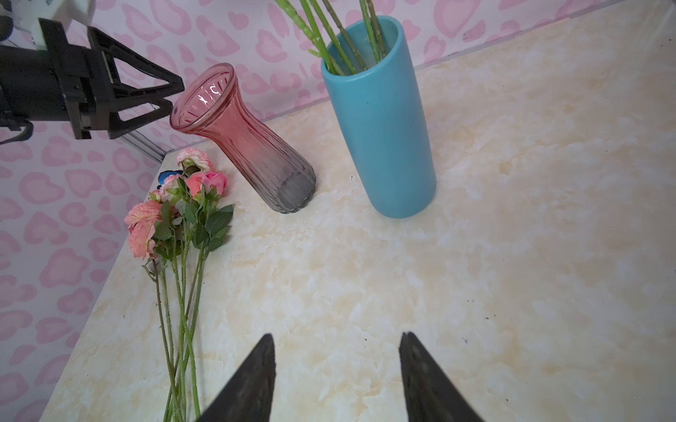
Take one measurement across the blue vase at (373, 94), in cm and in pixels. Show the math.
Actual size ≈ 21.7 cm
Endpoints: (355, 23), (406, 216)
Apparent size = √((406 − 355)² + (216 − 23)²) = 200 px
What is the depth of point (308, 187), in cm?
41.4
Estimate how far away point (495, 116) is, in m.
0.356
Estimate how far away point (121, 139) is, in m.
0.711
